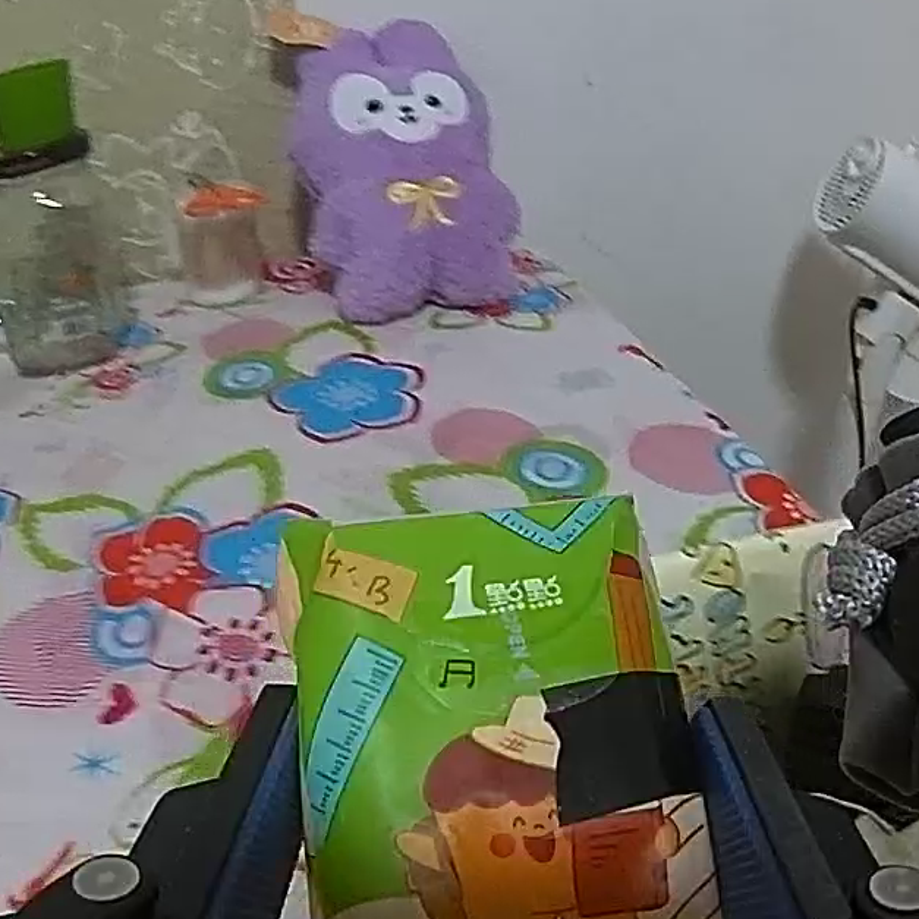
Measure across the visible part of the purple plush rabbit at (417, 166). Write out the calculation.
True size ~ 11.9 cm
Opposite edges: (311, 191), (488, 150)
Size in pixels = sqrt((488 - 311)**2 + (191 - 150)**2) = 182 px
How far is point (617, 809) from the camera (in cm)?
10.2
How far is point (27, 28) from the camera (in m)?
0.51
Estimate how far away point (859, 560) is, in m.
0.12
